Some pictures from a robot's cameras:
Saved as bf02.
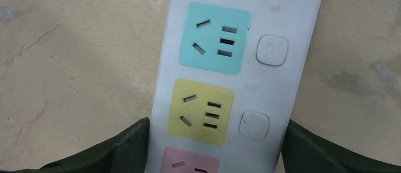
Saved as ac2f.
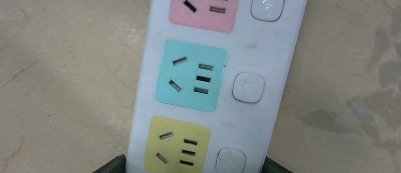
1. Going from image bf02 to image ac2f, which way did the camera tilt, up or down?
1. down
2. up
2
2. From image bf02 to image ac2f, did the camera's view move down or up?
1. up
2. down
1
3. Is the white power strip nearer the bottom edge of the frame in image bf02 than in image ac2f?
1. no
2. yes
1
